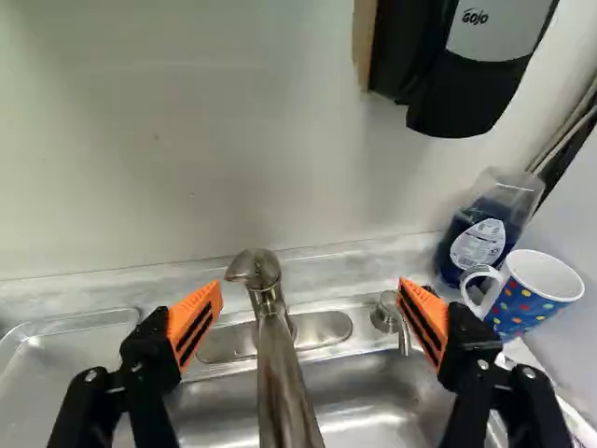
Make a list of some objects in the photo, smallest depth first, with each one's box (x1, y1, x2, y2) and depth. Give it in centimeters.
silver metal faucet: [225, 249, 325, 448]; 13.9 cm
black soap dispenser: [368, 0, 558, 138]; 16.7 cm
blue polka dot mug: [460, 249, 585, 342]; 27.5 cm
blue dish soap bottle: [434, 167, 545, 287]; 31.4 cm
silver metal faucet: [369, 290, 410, 357]; 38.1 cm
stainless steel sink: [167, 295, 453, 448]; 42.7 cm

